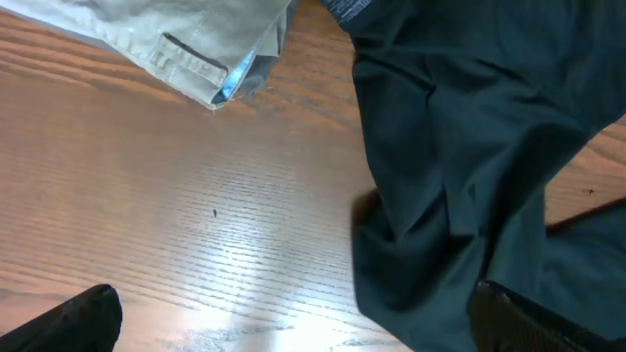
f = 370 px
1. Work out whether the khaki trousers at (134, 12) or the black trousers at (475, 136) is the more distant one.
black trousers
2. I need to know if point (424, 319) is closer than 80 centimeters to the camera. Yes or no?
Yes.
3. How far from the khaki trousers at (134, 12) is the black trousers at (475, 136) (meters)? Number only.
0.268
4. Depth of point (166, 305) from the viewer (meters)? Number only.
0.330
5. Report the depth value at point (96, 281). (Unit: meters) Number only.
0.323
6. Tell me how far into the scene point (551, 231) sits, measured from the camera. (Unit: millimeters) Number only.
335
